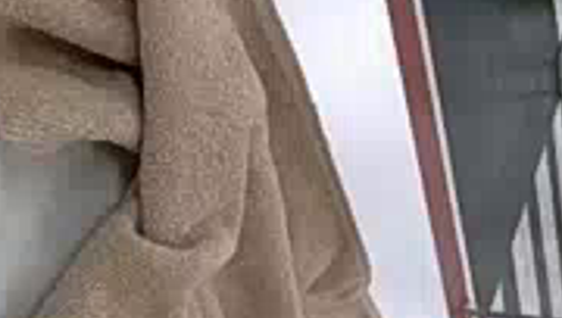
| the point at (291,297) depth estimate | 36.8 cm |
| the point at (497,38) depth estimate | 444.1 cm |
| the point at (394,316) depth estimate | 60.8 cm |
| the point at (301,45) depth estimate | 46.6 cm |
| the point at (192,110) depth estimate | 28.4 cm |
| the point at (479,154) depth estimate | 395.7 cm |
